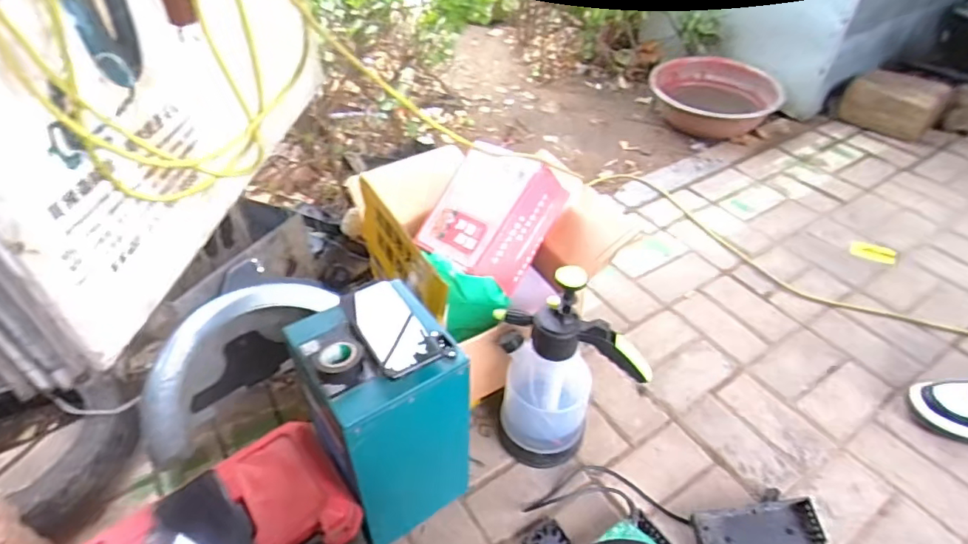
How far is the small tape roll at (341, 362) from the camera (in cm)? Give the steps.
Endpoints: (315, 359), (362, 359)
Physical size ≈ 5.4 cm
Apparent size = 362 - 315 = 47 px
Focal length ≈ 540 px
Distance = focal length · physical size / apparent size = 540 · 5.4 / 47 = 62.0 cm
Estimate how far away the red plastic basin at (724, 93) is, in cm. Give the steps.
Endpoints: (650, 90), (785, 91)
Physical size ≈ 42.9 cm
Apparent size = √((785 - 650)² + (91 - 90)²) = 135 px
Distance = focal length · physical size / apparent size = 540 · 42.9 / 135 = 171.6 cm
